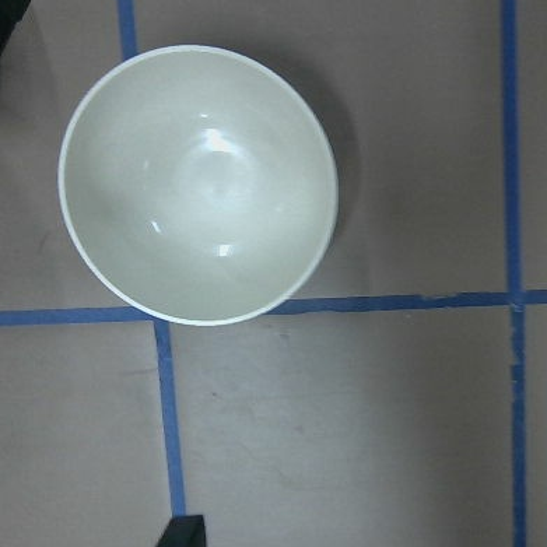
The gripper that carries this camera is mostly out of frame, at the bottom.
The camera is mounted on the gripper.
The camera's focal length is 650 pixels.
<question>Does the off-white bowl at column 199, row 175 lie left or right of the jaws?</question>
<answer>Left, as far as I can tell.</answer>
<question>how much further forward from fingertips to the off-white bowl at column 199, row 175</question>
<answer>Still 0.270 metres.</answer>
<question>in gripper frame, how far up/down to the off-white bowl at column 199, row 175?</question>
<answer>Move the gripper 0.104 metres up.</answer>
